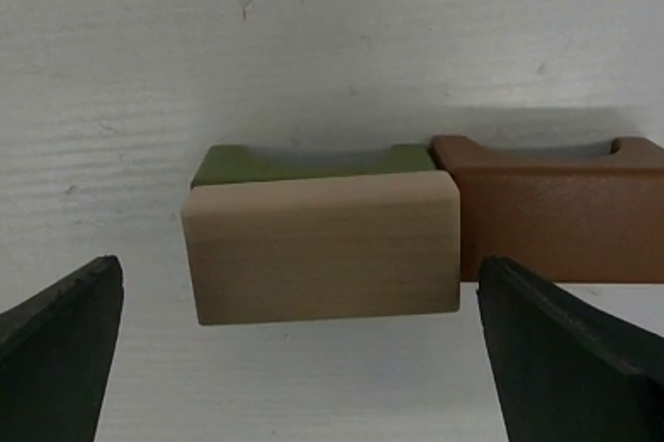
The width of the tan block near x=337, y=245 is 3 cm.
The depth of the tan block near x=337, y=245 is 14 cm.
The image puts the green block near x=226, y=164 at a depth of 16 cm.
